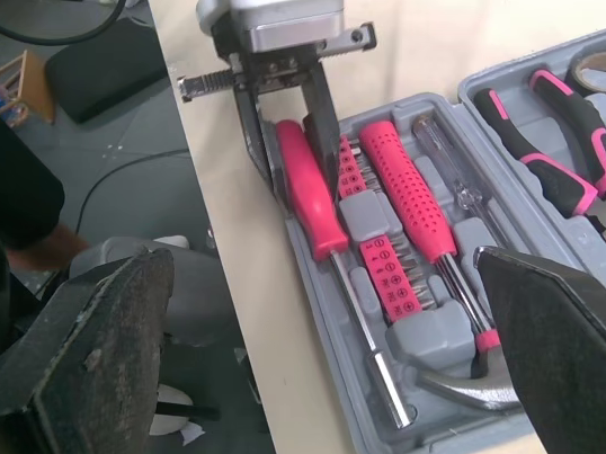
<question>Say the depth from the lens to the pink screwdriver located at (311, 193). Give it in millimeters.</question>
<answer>236 mm</answer>
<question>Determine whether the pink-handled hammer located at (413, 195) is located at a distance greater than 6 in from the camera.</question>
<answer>Yes</answer>
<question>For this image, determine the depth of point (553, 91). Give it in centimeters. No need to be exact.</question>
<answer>26 cm</answer>
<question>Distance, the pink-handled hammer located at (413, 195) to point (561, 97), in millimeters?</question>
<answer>109 mm</answer>
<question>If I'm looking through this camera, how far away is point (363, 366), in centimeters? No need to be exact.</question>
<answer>21 cm</answer>
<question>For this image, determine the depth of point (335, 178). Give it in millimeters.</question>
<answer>240 mm</answer>
